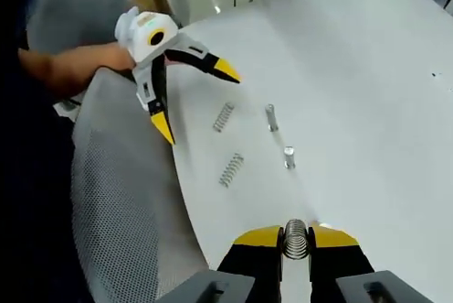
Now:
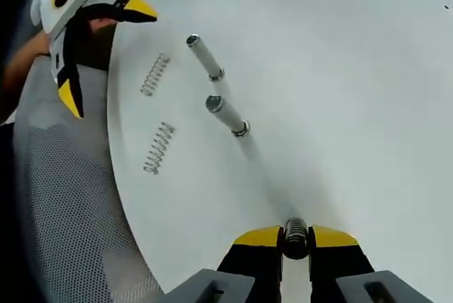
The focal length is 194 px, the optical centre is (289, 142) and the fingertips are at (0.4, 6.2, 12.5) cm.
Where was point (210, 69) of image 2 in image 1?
[272, 124]
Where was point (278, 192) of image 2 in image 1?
[311, 210]
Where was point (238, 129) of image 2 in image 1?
[290, 163]
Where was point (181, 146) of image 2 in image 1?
[248, 172]
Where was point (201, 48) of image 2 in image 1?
[273, 114]
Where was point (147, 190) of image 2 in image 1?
[219, 199]
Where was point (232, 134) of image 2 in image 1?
[285, 166]
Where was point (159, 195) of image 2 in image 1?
[229, 202]
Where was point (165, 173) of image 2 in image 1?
[236, 188]
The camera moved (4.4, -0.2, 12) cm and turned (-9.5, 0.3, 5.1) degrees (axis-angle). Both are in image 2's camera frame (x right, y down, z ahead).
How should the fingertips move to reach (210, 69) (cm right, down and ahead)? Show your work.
In image 1: (272, 124)
Lens distortion: too large to triangulate
Estimated depth ≈ 16.3 cm
Right of the camera ≈ -7.5 cm
Down from the camera ≈ -6.9 cm
Offset = (right, down, depth) − fingertips = (-7.5, -6.9, 16.3) − (0.4, 6.2, 12.5) = (-7.9, -13.1, 3.8) cm
Would closing now pinch that exact spot? no
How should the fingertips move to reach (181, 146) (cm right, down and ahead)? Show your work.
In image 1: (248, 172)
Lens distortion: too large to triangulate
Estimated depth ≈ 16.5 cm
Right of the camera ≈ -10.4 cm
Down from the camera ≈ 0.4 cm
Offset = (right, down, depth) − fingertips = (-10.4, 0.4, 16.5) − (0.4, 6.2, 12.5) = (-10.8, -5.8, 4.0) cm
Would closing now pinch that exact spot? no
